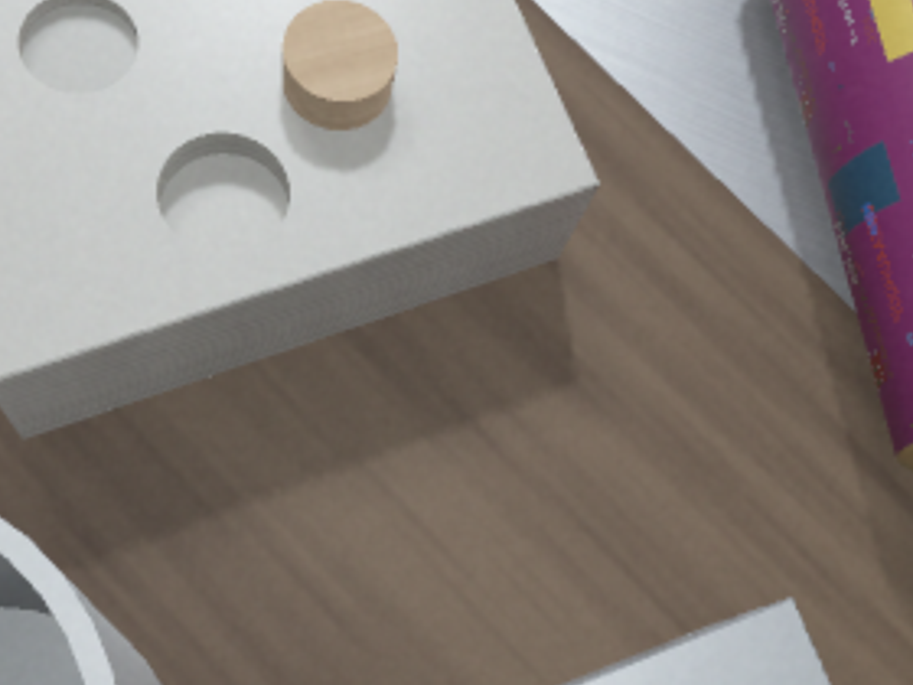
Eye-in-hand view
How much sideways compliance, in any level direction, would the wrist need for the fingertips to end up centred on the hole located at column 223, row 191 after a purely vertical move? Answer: about 9 cm
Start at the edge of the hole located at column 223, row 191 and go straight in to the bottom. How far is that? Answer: about 1 cm
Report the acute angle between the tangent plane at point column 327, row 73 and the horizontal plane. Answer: about 0°
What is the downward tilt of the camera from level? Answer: about 70°
